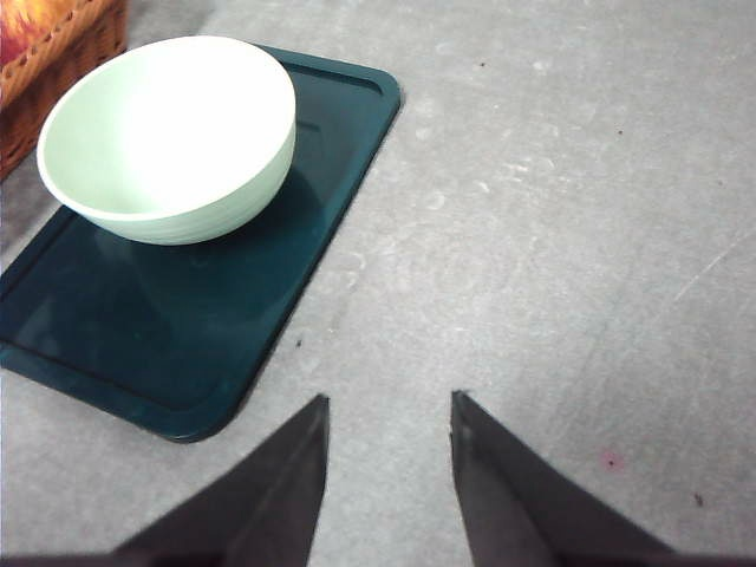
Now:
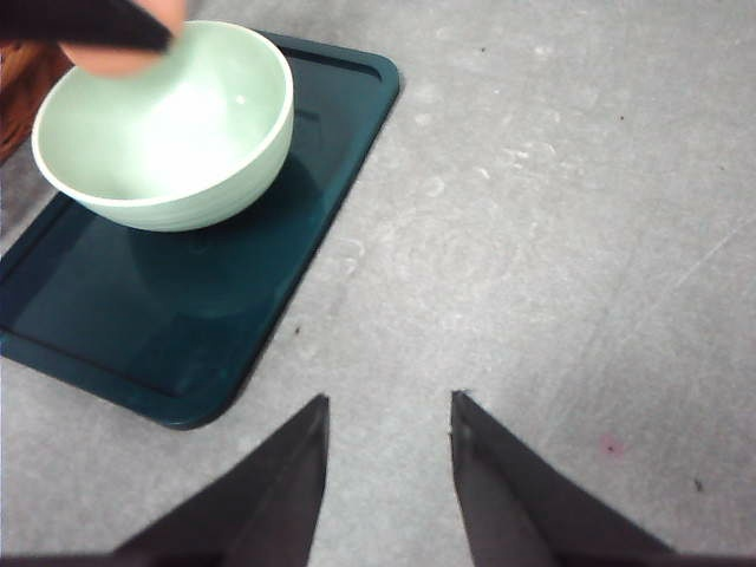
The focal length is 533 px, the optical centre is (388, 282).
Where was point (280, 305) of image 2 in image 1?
[282, 318]
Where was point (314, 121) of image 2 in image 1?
[316, 134]
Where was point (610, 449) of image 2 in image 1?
[610, 463]
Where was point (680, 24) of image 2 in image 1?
[678, 39]
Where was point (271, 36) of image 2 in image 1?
[273, 51]
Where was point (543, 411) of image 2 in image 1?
[544, 425]
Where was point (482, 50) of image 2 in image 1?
[482, 65]
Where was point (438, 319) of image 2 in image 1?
[439, 332]
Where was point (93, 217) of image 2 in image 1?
[97, 231]
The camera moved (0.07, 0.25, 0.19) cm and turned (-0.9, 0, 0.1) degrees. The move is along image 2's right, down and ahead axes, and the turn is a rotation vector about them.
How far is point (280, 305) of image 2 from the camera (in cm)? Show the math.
Same point in image 1: (282, 318)
Lens distortion: small
Without the rotation = (282, 318) rotated by (0.9, 0, -0.1) degrees = (282, 310)
Disparity in y = 310 - 305 = 5 px, too small to triangulate
Depth by eye ≈ 27.6 cm
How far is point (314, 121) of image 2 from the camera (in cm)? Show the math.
Same point in image 1: (316, 134)
Lens distortion: small
Without the rotation = (316, 134) rotated by (0.9, 0, -0.1) degrees = (315, 125)
Disparity in y = 125 - 121 = 4 px, too small to triangulate
Depth by eye ≈ 34.3 cm
